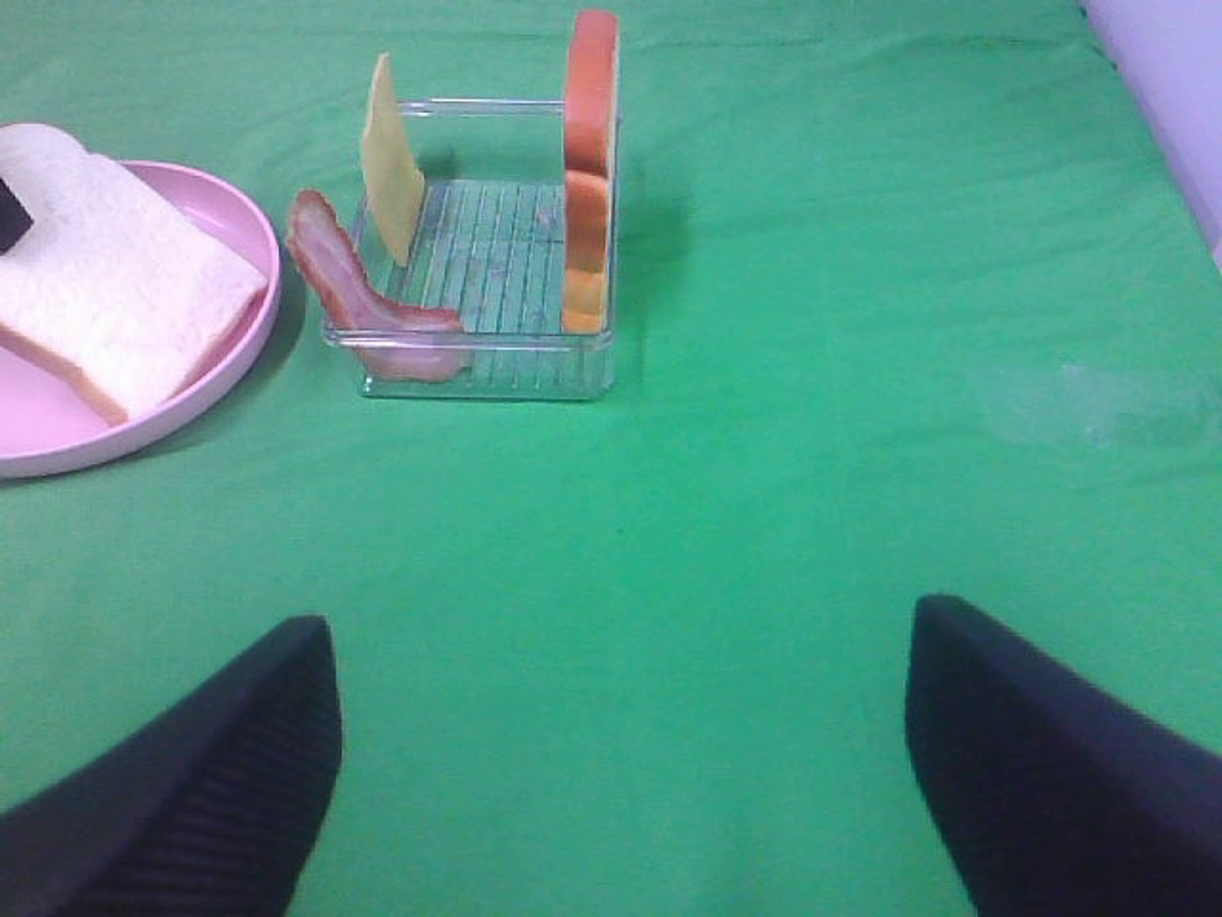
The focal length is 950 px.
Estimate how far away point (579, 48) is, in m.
0.419
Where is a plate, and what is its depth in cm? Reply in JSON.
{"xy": [52, 434], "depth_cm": 44.7}
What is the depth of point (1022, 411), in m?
0.466
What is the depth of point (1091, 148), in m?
0.605
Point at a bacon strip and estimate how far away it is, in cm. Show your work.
Location: (319, 247)
Edge pixels: (289, 233), (451, 375)
Size in the image = √((451 − 289)² + (375 − 233)²) = 215 px
Real size ≈ 9.9 cm
Depth = focal length × real size ÷ size in the image = 950 × 9.9 ÷ 215 = 43.7 cm
